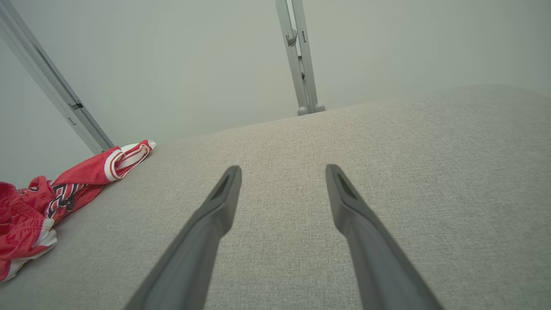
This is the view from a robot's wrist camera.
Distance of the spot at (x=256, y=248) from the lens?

23.0 cm

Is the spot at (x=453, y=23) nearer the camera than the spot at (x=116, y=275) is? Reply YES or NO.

NO

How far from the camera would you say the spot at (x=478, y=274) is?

16.2 cm

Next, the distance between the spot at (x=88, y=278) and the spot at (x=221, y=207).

31.9 cm

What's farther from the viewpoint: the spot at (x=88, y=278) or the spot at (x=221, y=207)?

The spot at (x=88, y=278)

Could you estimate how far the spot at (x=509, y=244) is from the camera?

17.0 cm

